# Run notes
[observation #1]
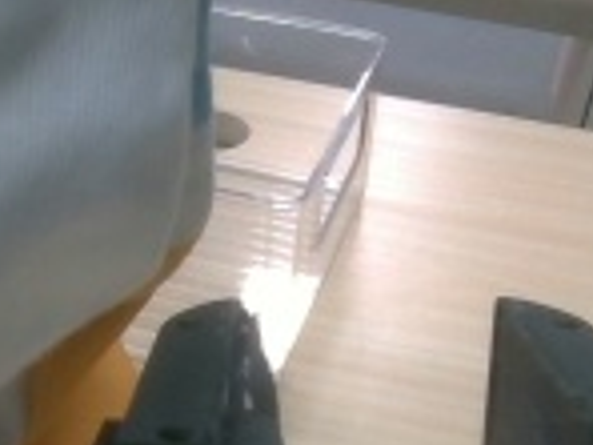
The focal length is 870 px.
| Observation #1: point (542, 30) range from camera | 159.0 cm |
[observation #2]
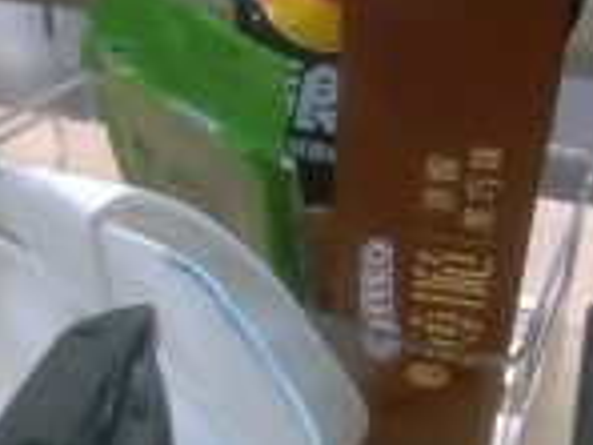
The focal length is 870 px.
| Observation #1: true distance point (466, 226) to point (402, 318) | 8.2 cm |
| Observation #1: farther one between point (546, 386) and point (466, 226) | Point (466, 226) |
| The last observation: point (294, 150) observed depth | 31.0 cm |
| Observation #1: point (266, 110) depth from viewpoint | 50.5 cm |
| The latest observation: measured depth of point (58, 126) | 45.0 cm |
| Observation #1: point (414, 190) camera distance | 44.6 cm |
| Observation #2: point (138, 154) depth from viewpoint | 31.5 cm |
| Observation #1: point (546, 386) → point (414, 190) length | 36.5 cm |
